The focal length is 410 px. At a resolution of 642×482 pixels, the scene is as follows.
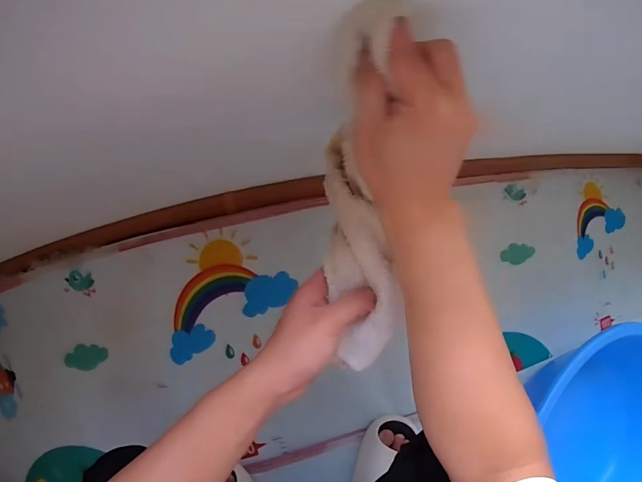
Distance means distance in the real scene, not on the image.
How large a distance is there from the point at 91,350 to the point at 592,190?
1.129 meters

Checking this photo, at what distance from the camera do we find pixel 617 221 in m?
0.832

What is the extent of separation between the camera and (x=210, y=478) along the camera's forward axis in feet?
0.857

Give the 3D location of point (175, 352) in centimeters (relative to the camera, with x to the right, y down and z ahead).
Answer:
(-23.8, 16.8, 60.2)

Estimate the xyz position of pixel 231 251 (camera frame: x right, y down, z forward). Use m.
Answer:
(-0.146, 0.014, 0.653)

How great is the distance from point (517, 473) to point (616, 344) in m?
0.517

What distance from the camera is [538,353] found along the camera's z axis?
2.404ft

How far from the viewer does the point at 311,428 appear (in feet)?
2.093

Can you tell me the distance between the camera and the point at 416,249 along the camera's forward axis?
0.257 meters

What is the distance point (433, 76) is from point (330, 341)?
0.194m

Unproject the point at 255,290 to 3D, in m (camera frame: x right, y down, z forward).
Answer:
(-0.108, 0.079, 0.662)

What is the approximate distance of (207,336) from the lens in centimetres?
62.2

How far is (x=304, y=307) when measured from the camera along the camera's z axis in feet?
0.994

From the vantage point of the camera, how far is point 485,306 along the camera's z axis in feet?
0.859

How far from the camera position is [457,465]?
252mm
